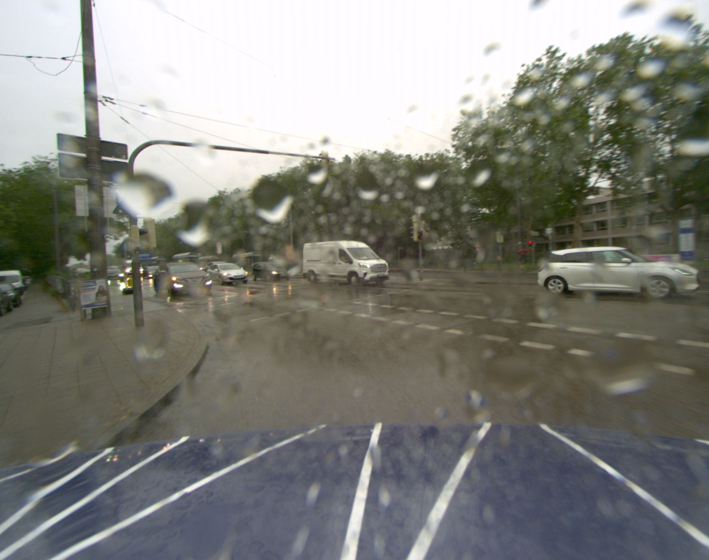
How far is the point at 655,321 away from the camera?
800 centimetres

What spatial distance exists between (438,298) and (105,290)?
1111 cm

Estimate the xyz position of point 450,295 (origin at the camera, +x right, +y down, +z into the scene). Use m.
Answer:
(3.71, 0.57, 11.95)

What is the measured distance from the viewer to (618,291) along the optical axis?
857 cm

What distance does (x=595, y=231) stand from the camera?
172 ft

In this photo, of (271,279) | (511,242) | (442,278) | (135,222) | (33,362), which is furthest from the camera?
(511,242)

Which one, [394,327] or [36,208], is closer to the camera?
[394,327]

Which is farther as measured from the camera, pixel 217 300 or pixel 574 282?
pixel 217 300

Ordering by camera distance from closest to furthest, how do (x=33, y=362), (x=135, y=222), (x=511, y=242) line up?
(x=33, y=362) < (x=135, y=222) < (x=511, y=242)

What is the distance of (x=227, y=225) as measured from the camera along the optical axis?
77415 millimetres

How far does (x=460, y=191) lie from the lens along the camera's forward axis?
63545mm

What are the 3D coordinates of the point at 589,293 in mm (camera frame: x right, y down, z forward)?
(7017, 391, 9061)

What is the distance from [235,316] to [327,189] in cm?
4514

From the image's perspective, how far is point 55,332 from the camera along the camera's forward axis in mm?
10022

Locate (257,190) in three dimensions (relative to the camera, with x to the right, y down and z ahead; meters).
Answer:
(-22.61, -21.57, 77.95)

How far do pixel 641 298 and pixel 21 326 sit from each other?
1936 centimetres

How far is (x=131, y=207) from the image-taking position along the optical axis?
360 inches

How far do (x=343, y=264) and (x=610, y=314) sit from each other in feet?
37.8

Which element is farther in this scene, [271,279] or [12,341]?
[271,279]

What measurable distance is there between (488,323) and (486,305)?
2462 millimetres

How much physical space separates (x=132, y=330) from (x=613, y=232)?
64.0 meters

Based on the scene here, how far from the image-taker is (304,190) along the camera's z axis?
6349cm

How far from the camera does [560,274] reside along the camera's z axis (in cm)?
954
